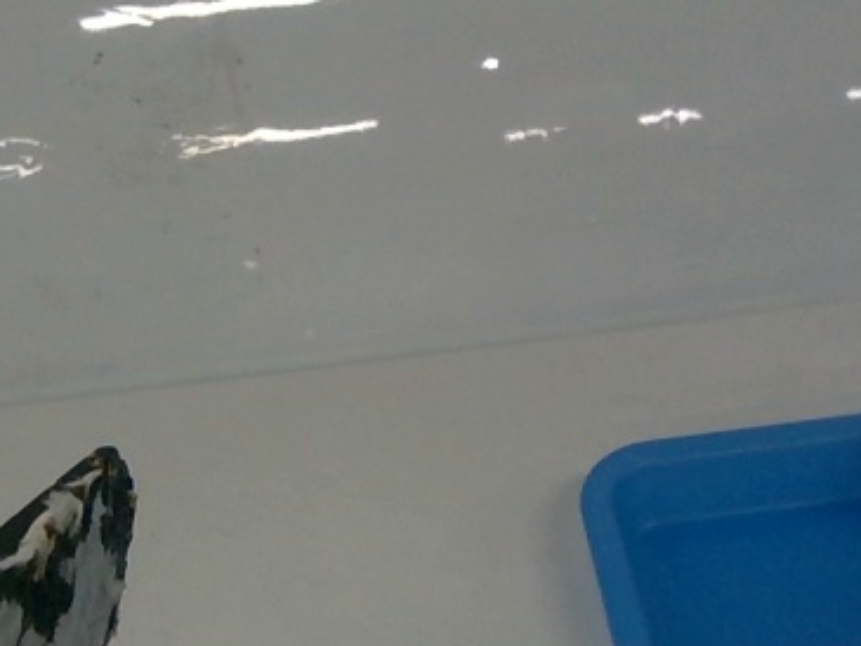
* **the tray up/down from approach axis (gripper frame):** 24.2 centimetres down
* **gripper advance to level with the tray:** 20.9 centimetres
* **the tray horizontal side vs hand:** Right
